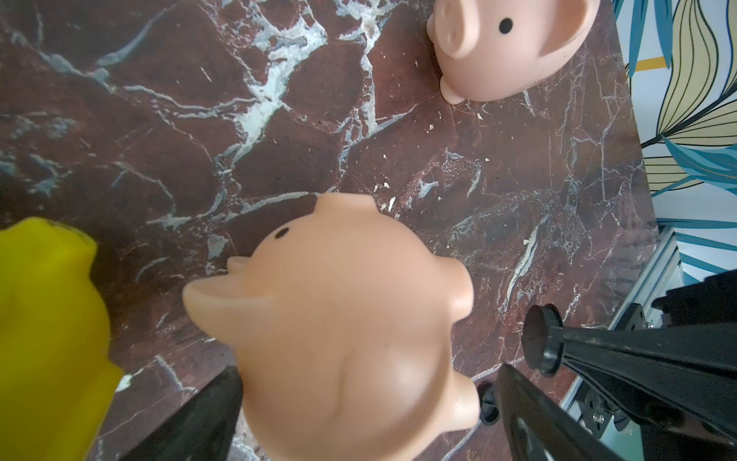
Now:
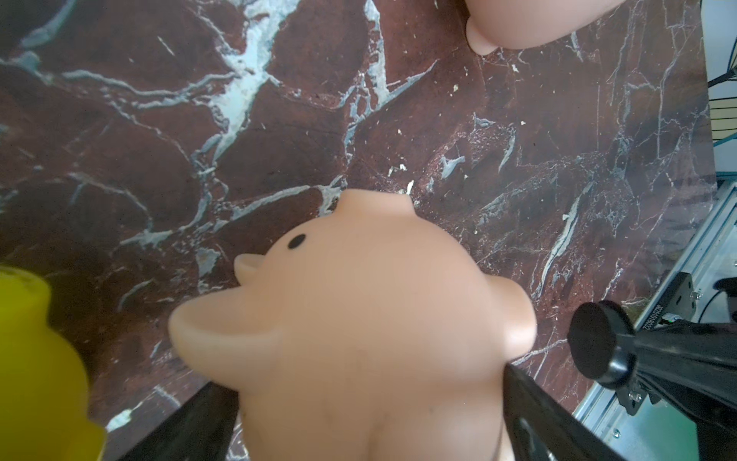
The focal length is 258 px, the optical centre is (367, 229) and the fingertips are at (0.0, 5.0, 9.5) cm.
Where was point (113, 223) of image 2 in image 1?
[143, 205]
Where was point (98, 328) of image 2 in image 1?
[116, 294]
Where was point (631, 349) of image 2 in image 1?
[560, 339]
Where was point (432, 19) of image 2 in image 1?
[413, 74]
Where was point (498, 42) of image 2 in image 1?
[464, 94]
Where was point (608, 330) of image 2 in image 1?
[543, 324]
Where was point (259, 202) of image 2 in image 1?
[265, 201]
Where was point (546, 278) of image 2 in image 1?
[511, 295]
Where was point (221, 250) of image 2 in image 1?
[229, 238]
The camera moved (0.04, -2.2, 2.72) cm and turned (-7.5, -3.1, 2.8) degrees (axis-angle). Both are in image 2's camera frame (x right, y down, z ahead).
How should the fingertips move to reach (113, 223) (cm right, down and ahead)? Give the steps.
Match in image 1: (143, 205)
Lens distortion: small
Without the rotation = (143, 205) rotated by (7.5, 3.1, -2.8) degrees = (161, 183)
Shift in x = 161 - 113 = 48 px
Pixels from centre = 161 - 367 = -206 px
Depth = (focal length × move right - pixels from centre × move ahead) / shift = (258 × 0.04 - (-206) × 2.72) / 48 = (10.32 - (-560.32)) / 48 = 570.64 / 48 = 11.9 cm
Right of the camera = (x - centre x) × depth / focal length = (113 - 367) × 11.9 / 258 = -11.7 cm
Down from the camera = (y - centre y) × depth / focal length = (223 - 229) × 11.9 / 258 = -0.3 cm
Offset = (right, down, depth) - fingertips = (-11.7, -0.3, 11.9) - (0.0, 5.0, 9.5) = (-11.7, -5.3, 2.4) cm
If I closed now, would that point be between the fingertips? no
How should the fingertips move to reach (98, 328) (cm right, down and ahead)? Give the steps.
Match in image 1: (116, 294)
Lens distortion: small
Without the rotation = (116, 294) rotated by (7.5, 3.1, -2.8) degrees = (150, 268)
Shift in y = 268 - 328 = -60 px
Pixels from centre = 268 - 229 = 39 px
Depth = (focal length × move down - pixels from centre × move ahead) / shift = (258 × (-2.2) - 39 × 2.72) / (-60) = (-567.6 - 106.08) / (-60) = -673.68 / (-60) = 11.2 cm
Right of the camera ≈ -11.7 cm
Down from the camera ≈ 4.0 cm
Offset = (right, down, depth) - fingertips = (-11.7, 4.0, 11.2) - (0.0, 5.0, 9.5) = (-11.7, -1.0, 1.7) cm
If I closed now, would that point be between the fingertips? no
